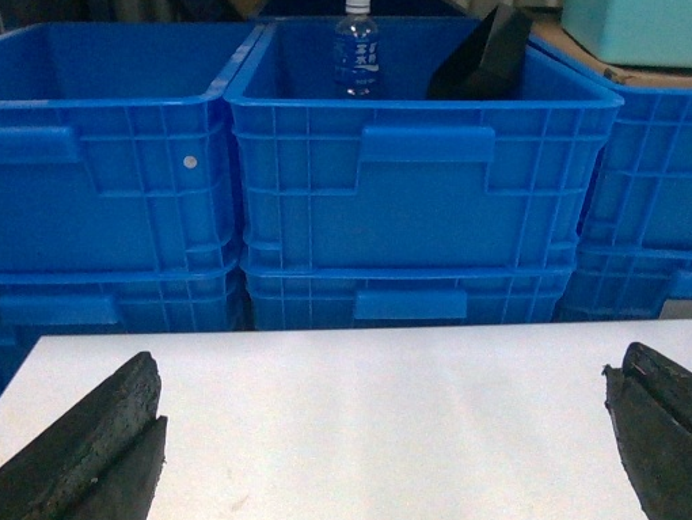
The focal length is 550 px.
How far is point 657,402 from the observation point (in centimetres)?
9.2

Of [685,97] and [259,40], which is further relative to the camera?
[259,40]

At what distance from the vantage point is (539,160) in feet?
1.468

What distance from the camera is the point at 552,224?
1.585ft

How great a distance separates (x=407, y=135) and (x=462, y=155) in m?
0.047

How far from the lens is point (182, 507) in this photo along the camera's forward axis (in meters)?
0.356

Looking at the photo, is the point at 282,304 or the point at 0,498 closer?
the point at 0,498

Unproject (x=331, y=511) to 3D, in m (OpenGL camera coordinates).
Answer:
(-0.009, -0.162, -0.355)

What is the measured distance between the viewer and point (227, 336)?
1.649ft

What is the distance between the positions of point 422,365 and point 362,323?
83 mm

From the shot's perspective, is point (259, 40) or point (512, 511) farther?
point (259, 40)

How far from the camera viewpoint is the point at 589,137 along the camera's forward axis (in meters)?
0.441

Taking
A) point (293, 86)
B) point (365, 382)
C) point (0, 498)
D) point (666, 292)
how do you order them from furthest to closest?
point (293, 86) > point (666, 292) > point (365, 382) > point (0, 498)

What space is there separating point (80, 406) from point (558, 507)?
0.358 m

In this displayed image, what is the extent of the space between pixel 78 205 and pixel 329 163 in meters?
0.210

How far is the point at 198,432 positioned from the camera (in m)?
0.409

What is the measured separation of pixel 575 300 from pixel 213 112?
1.349 feet

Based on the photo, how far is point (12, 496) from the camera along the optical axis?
0.066m

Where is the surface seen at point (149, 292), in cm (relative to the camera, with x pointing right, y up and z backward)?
(-17.8, -3.0, -49.6)

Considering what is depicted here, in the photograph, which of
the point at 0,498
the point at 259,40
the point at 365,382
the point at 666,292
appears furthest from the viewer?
the point at 259,40

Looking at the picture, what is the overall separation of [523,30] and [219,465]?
55.2 cm

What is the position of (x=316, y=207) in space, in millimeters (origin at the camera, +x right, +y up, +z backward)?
(-25, 45, -466)

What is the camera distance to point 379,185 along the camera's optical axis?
1.494ft
